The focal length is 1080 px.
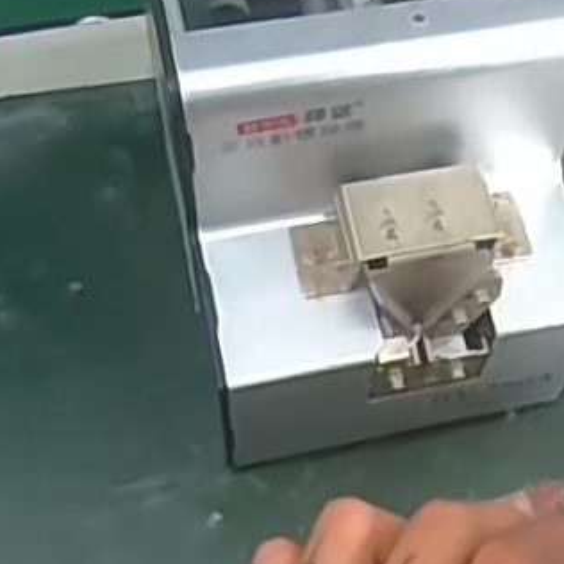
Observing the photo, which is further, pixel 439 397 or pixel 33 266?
pixel 33 266

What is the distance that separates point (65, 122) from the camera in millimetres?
456

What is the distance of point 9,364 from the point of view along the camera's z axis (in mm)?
409

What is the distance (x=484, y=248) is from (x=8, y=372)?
0.616 feet

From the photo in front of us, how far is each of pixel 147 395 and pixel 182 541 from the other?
0.056m

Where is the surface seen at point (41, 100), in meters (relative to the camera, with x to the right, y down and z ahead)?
(-0.100, -0.076, 0.460)

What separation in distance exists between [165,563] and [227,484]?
0.033m

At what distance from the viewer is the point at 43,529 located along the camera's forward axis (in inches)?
15.03

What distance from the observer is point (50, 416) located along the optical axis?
40.1cm

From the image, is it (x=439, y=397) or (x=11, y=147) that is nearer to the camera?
(x=439, y=397)

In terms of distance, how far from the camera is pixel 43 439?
0.397m

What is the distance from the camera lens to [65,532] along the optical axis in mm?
381

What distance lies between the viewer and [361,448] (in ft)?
1.286

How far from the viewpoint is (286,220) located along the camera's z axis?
341mm

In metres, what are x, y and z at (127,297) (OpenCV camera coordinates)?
(-0.059, 0.006, 0.425)

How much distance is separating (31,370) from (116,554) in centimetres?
7.6

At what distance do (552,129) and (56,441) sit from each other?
0.674 ft

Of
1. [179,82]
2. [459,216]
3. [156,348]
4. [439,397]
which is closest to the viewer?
[179,82]

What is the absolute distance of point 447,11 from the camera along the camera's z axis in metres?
0.301

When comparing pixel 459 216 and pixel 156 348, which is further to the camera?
pixel 156 348

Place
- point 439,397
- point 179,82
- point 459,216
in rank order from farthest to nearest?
point 439,397
point 459,216
point 179,82

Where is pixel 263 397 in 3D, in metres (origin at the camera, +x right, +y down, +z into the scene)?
(-0.006, 0.039, 0.371)

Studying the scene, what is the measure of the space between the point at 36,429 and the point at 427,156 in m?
0.171
